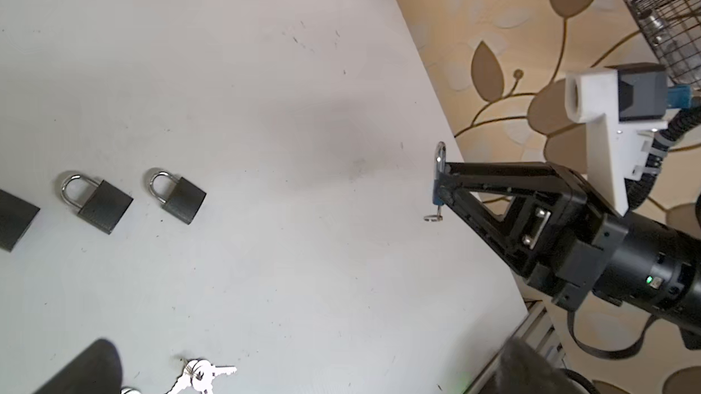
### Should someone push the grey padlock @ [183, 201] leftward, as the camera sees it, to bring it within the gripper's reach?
no

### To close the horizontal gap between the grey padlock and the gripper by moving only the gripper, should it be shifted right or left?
left

